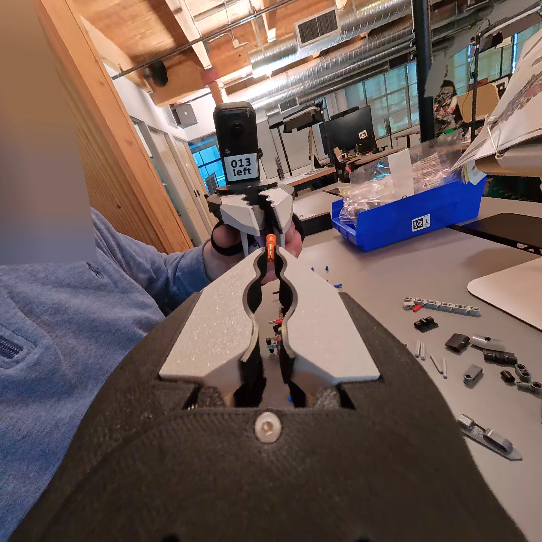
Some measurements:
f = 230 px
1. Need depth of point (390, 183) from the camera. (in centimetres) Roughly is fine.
50 centimetres.
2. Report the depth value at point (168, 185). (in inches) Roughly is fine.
About 165 inches.
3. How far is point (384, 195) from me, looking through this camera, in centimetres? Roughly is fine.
That's 52 centimetres.
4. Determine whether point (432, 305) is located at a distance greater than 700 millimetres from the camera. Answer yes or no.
No
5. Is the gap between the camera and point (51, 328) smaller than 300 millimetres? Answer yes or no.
Yes
